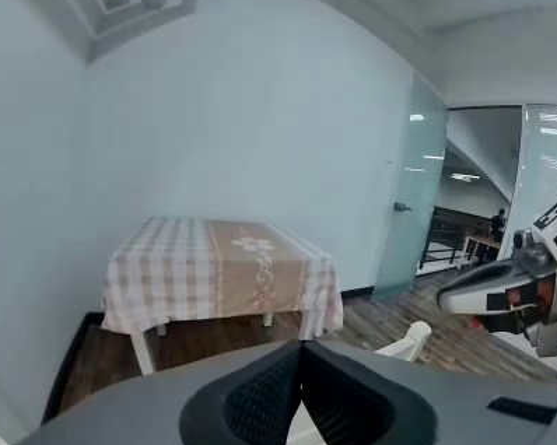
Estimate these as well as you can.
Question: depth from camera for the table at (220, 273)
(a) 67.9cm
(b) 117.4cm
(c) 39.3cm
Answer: (a) 67.9cm

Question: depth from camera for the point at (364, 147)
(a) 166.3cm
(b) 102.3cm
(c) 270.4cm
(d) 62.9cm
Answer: (a) 166.3cm

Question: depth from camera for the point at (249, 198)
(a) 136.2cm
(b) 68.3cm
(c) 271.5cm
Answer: (a) 136.2cm

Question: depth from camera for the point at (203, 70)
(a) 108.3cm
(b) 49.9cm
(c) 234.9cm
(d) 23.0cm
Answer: (a) 108.3cm

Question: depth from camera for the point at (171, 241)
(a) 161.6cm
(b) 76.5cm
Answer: (b) 76.5cm

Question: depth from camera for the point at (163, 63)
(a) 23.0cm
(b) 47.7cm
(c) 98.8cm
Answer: (c) 98.8cm

